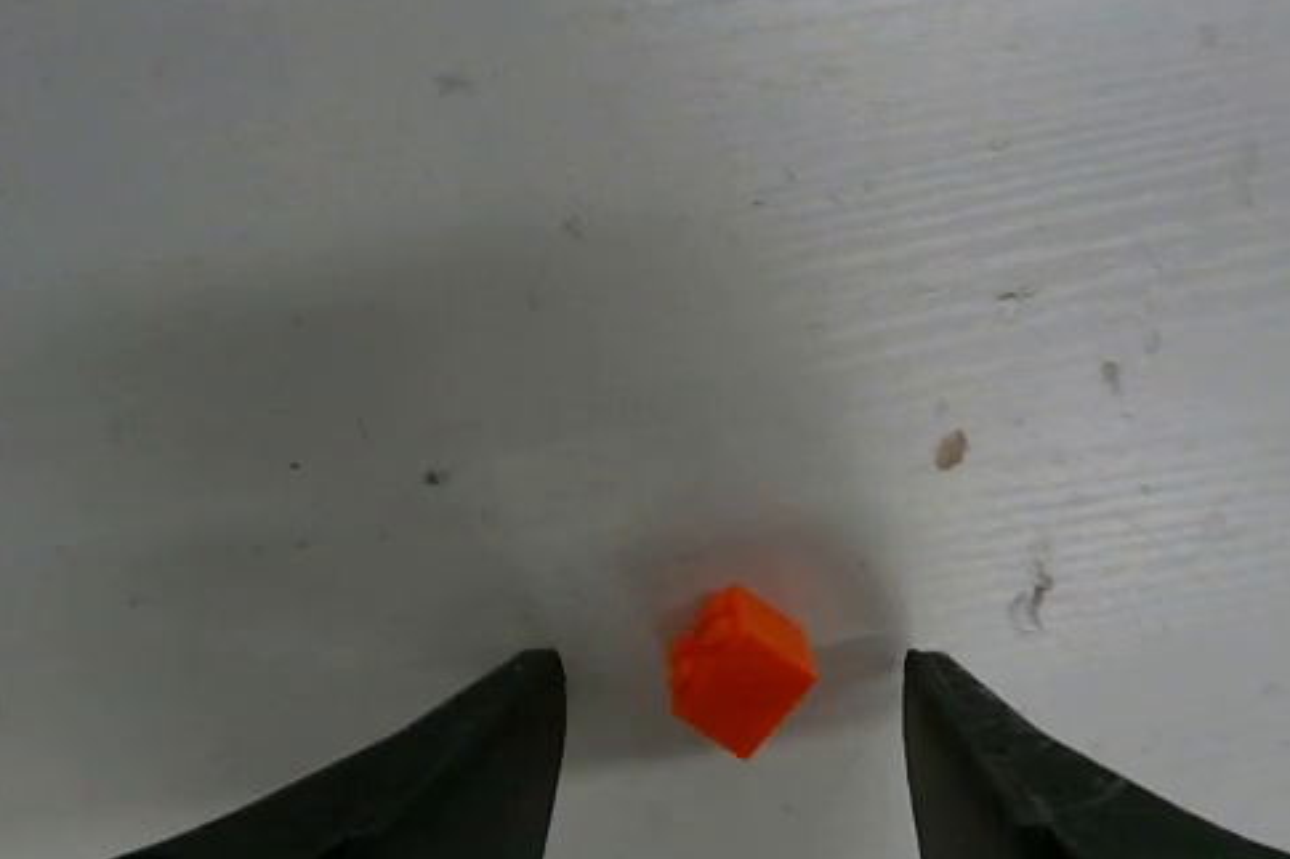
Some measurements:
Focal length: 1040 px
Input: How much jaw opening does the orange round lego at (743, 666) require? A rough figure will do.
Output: ~2cm
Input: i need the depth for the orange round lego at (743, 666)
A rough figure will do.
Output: ~14cm
